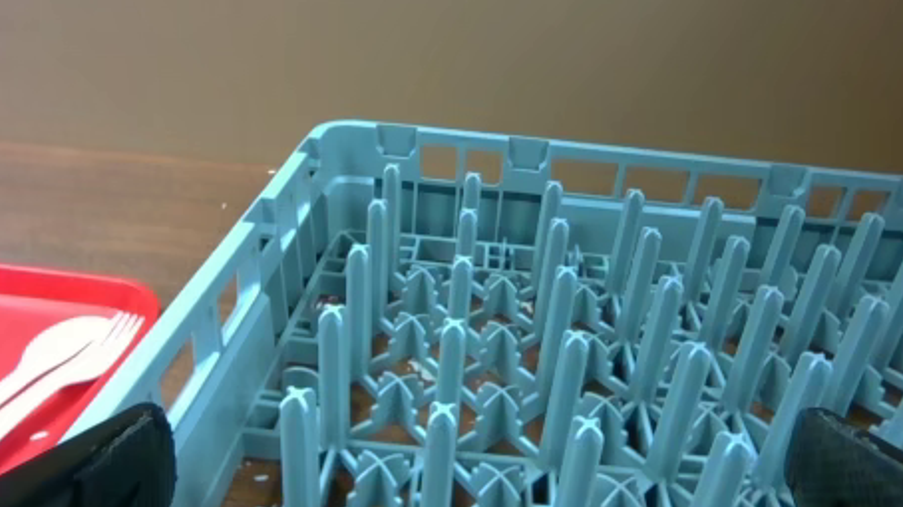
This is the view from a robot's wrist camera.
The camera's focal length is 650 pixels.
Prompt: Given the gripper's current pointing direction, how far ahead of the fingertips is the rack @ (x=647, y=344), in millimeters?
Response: 225 mm.

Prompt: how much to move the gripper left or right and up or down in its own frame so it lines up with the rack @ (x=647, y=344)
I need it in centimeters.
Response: Right: 9.2 cm; down: 15.3 cm.

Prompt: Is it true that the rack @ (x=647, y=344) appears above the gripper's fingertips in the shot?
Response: Yes.

